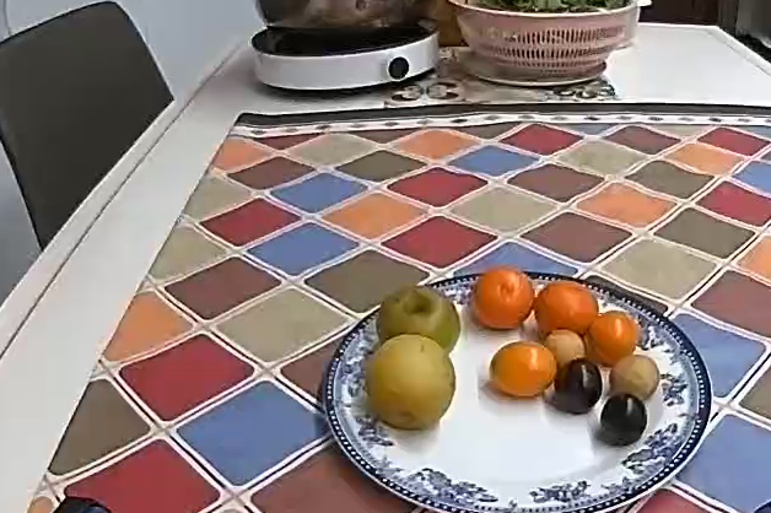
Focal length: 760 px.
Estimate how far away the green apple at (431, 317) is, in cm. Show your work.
Physical size ≈ 4.7 cm
Opposite edges: (380, 308), (460, 323)
Size in the image = √((460 − 380)² + (323 − 308)²) = 81 px
Depth = focal length × physical size / size in the image = 760 × 4.7 / 81 = 44.1 cm
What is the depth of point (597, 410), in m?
0.413
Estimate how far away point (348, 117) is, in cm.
85.9
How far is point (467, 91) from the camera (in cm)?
92.3
